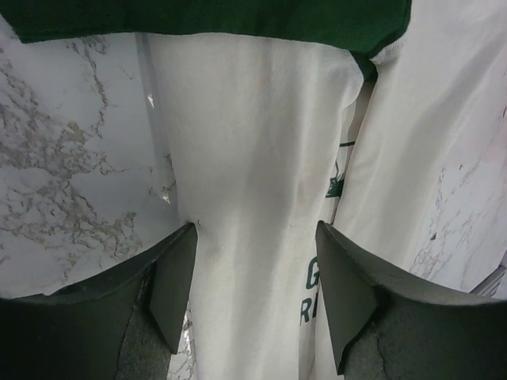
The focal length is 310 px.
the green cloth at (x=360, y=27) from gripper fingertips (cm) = 10.2
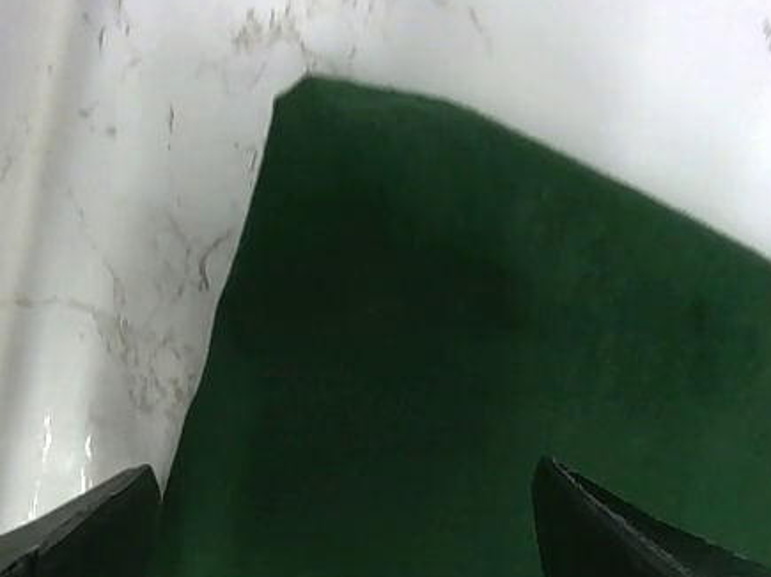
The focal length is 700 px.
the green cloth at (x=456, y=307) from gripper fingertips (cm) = 4.7
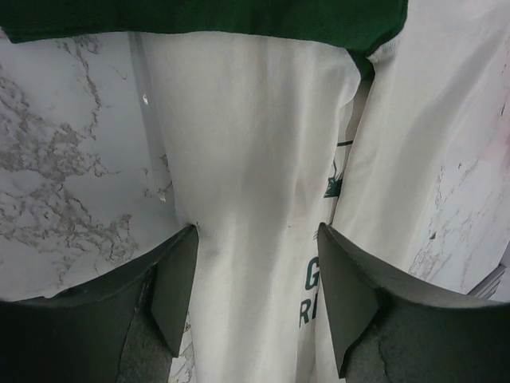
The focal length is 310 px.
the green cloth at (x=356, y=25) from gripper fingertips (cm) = 10.1
